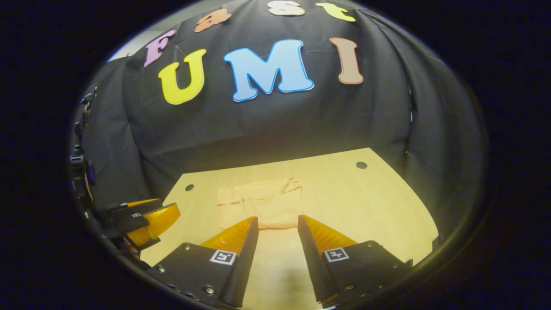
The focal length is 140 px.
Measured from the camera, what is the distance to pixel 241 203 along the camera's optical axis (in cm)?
47.8

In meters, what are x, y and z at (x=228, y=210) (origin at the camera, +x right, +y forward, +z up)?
(-0.178, 0.456, -0.219)

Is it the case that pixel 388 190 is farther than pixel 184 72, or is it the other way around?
pixel 184 72

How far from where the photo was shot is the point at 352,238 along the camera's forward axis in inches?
10.77

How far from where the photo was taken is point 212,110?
571 millimetres

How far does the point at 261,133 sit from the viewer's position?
24.99 inches

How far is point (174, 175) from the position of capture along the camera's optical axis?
793mm

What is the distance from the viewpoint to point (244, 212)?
1.447ft

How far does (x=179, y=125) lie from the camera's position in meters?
0.602

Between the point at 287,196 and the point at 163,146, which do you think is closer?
the point at 287,196

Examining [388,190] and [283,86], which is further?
[283,86]

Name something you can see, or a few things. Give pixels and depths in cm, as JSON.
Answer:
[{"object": "shirt", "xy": [263, 207], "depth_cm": 44.6}]

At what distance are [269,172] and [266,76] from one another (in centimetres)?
49.4

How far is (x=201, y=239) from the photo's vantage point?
0.337 meters

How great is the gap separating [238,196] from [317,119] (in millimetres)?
510

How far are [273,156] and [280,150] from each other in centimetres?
5.6

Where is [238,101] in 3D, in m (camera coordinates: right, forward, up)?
(-0.168, 0.553, 0.287)

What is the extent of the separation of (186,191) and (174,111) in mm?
495
